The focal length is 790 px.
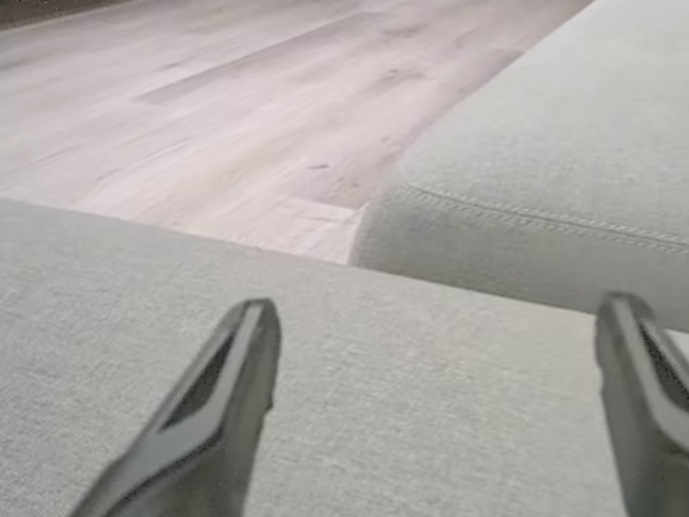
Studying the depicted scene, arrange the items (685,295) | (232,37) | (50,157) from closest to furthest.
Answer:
(685,295) → (50,157) → (232,37)

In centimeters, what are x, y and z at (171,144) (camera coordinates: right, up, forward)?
(-34.0, 22.7, 160.3)

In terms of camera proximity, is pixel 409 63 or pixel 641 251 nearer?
pixel 641 251

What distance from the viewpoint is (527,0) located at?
301.3cm

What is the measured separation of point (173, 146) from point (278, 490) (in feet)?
4.68

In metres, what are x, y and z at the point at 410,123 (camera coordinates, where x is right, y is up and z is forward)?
(0.146, 0.295, 1.711)

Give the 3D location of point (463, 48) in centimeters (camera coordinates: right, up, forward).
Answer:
(35.1, 62.0, 229.8)

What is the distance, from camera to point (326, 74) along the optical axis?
206.0 cm

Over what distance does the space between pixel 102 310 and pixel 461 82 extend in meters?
1.77

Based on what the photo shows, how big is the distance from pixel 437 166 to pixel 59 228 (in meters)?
0.27

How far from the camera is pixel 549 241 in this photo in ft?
1.69

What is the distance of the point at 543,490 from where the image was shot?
0.737ft

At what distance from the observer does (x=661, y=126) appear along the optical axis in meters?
0.57

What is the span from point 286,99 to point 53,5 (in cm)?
134.1

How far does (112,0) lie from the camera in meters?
2.85

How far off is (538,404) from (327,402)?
7.2cm

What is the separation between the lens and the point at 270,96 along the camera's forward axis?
73.99 inches

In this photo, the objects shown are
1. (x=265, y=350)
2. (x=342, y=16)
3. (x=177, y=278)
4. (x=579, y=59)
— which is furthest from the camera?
(x=342, y=16)

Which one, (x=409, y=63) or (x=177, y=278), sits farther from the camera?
(x=409, y=63)

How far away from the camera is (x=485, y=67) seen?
2137 mm

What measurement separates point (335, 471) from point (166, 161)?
1337 millimetres

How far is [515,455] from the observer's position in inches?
9.44

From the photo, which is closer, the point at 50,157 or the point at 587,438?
the point at 587,438
